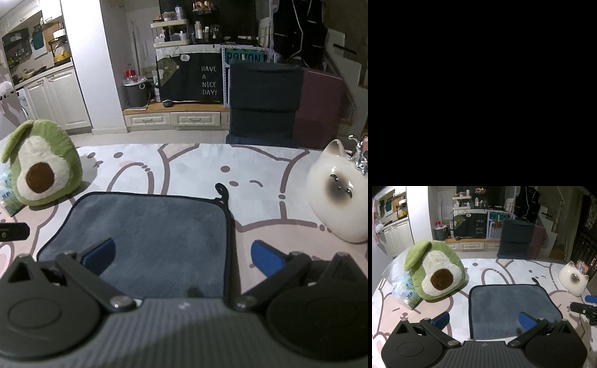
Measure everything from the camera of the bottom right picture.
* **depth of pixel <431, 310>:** 11.6 in
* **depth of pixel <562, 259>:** 88.6 in
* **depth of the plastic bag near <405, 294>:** 9.8 in
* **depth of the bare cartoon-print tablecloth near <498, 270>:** 17.5 in
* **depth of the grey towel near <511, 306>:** 12.3 in
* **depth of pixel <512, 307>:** 12.2 in
